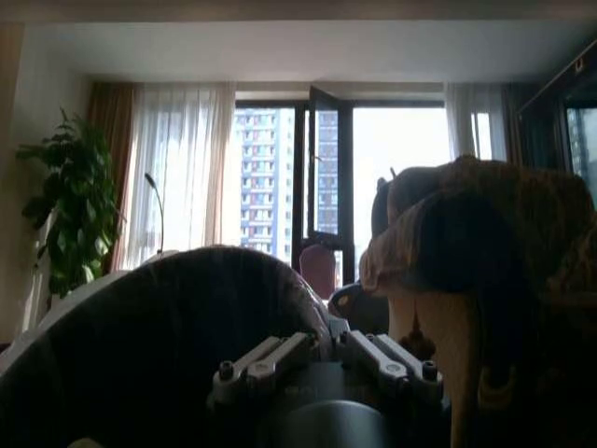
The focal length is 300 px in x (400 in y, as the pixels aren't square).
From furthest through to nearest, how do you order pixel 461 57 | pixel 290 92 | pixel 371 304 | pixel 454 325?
pixel 290 92
pixel 461 57
pixel 371 304
pixel 454 325

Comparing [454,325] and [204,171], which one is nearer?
[454,325]

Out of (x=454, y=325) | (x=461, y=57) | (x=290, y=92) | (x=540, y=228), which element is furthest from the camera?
(x=290, y=92)

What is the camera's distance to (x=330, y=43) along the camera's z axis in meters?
2.956

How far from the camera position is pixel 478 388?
2.503 feet

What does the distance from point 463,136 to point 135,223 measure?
3.911m

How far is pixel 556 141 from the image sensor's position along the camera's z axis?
9.665 ft

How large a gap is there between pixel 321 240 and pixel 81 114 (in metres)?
2.952

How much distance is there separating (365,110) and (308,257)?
5.355 feet

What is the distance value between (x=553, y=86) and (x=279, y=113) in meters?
2.834

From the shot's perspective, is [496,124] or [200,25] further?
[496,124]

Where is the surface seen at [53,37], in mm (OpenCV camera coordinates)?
(-2406, -1408, 2933)

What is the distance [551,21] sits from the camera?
103.83 inches

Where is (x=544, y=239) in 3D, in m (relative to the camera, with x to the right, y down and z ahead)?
(1.067, 0.029, 1.314)

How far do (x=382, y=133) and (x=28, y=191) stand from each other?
147.84 inches

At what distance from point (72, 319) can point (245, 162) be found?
3652 mm

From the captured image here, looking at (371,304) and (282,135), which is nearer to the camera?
(371,304)

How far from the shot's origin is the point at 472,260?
0.797 metres

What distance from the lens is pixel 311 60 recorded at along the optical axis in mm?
3212

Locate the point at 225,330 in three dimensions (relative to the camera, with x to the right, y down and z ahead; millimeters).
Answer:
(-57, 57, 229)

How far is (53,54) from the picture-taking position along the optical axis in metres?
3.064

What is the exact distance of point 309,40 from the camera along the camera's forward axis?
2.921m

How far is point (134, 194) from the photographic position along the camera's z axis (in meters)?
3.537
